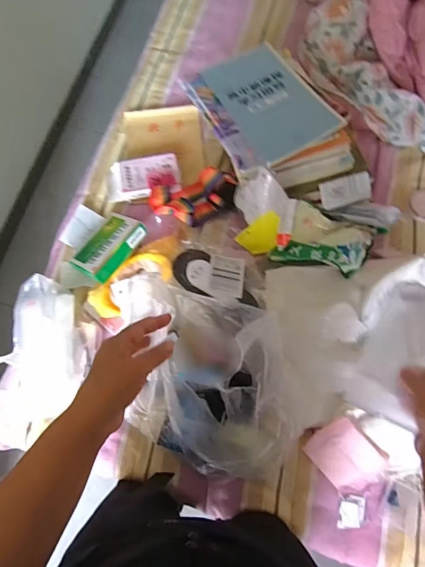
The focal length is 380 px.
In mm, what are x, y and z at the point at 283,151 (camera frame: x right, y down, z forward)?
(137, -256, 728)

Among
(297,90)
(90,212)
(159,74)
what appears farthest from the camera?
(159,74)

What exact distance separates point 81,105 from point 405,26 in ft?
4.170

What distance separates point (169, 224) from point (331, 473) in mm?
593

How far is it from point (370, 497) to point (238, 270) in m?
0.470

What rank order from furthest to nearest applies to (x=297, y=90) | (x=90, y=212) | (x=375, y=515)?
(x=90, y=212)
(x=297, y=90)
(x=375, y=515)

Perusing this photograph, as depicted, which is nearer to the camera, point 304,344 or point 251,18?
point 304,344

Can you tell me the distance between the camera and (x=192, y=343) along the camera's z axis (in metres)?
0.779

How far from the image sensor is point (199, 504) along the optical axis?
71.5cm

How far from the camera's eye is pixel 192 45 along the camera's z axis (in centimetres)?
101.6

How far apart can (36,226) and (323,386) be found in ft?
4.326

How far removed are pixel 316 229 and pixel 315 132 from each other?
0.186 m

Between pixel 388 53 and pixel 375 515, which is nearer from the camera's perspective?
pixel 375 515

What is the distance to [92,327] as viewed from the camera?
77.3cm

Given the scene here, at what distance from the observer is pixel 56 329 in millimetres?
774

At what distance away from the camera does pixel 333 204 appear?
767 mm

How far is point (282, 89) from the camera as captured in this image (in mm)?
774

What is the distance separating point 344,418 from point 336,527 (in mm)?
191

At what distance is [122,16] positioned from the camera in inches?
70.76

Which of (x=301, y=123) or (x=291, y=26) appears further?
(x=291, y=26)

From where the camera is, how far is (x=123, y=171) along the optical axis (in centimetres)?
86.9

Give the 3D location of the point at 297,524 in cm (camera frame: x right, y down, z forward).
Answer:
(14.9, 42.4, 67.7)

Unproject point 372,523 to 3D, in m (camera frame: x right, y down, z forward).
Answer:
(0.281, 0.420, 0.678)
